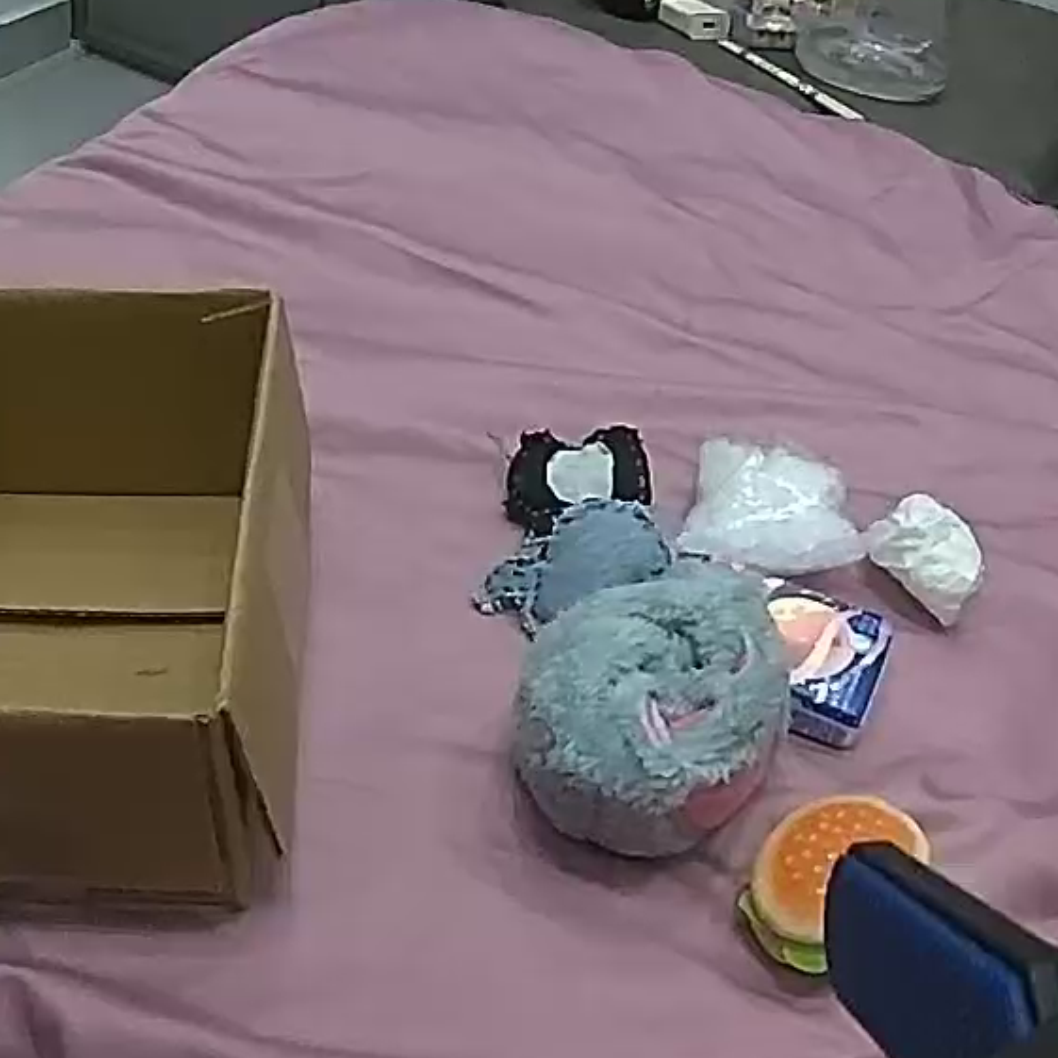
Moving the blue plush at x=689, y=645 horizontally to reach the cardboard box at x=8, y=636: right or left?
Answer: Left.
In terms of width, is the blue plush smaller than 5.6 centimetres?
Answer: No.
